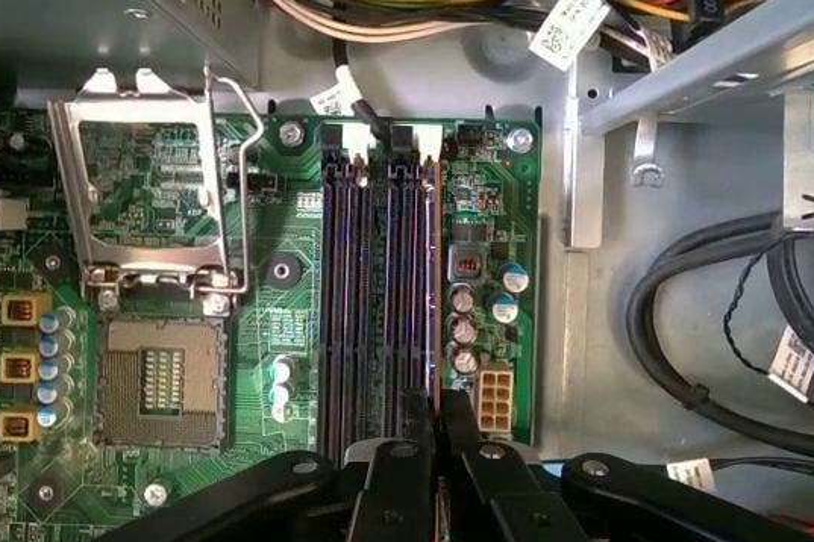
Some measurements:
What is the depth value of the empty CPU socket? About 191 millimeters
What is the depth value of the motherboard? About 190 millimeters
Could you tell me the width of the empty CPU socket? About 39 millimeters
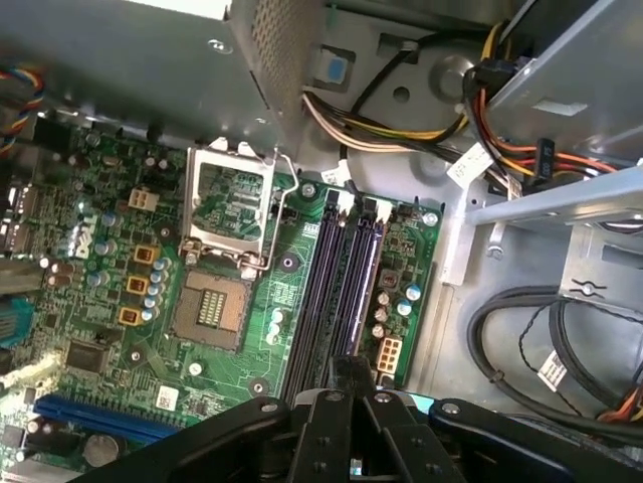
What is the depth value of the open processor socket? About 231 millimeters
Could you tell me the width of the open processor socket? About 41 millimeters
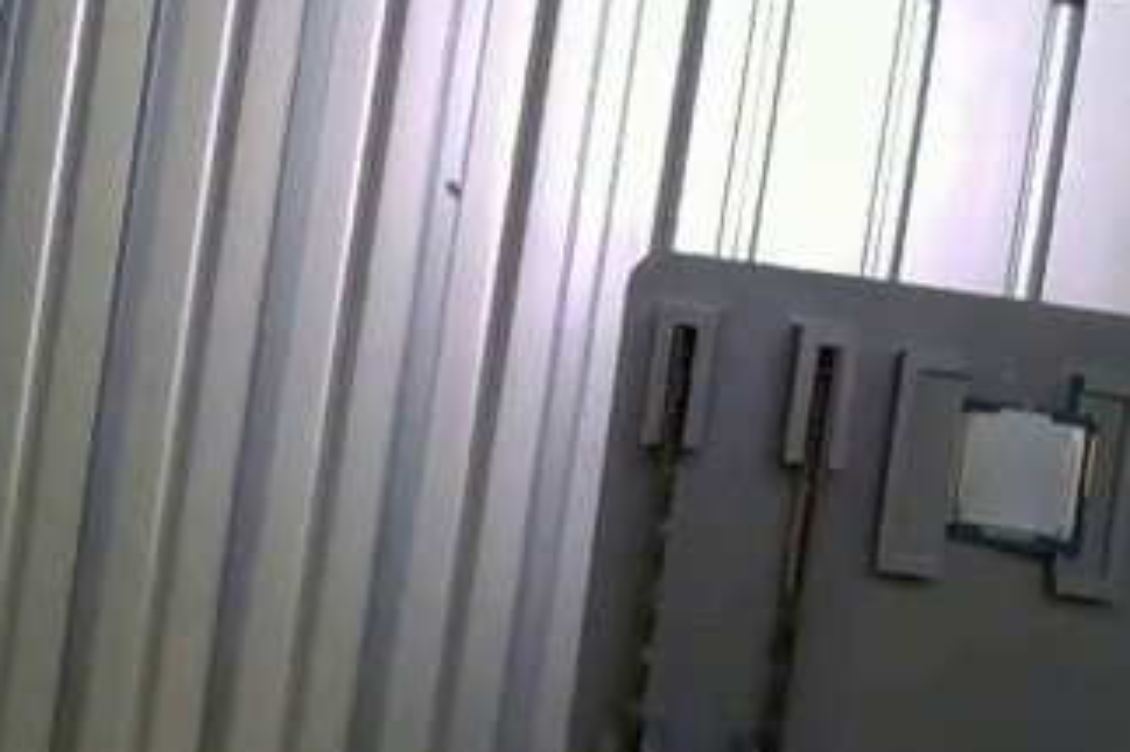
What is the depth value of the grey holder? About 367 millimeters
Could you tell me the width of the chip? About 31 millimeters
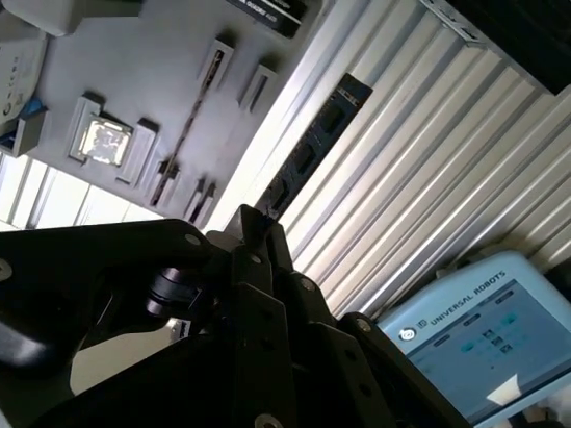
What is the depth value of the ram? About 138 millimeters
